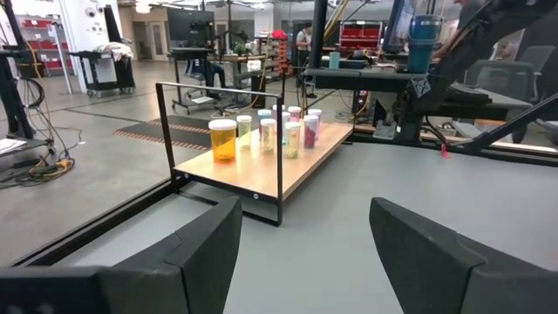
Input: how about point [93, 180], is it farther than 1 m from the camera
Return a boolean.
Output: True
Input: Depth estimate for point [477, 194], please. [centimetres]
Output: 48.9 cm
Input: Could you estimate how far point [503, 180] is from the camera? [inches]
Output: 21.2 in
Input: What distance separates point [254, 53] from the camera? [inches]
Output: 139.1 in
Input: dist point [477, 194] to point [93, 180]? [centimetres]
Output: 224.7 cm
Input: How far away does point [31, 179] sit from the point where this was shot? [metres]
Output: 1.999 m
